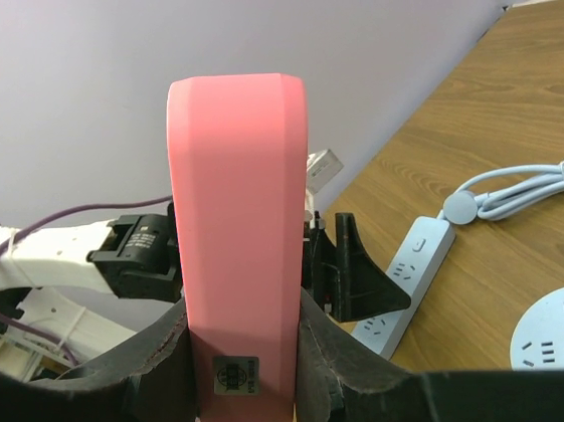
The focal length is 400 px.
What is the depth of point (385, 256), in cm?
53.8
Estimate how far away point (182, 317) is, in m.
0.11
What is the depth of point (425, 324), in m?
0.42
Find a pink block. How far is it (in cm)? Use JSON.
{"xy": [236, 128], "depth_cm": 8.4}
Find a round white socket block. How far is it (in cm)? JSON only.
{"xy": [547, 336], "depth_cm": 28.8}
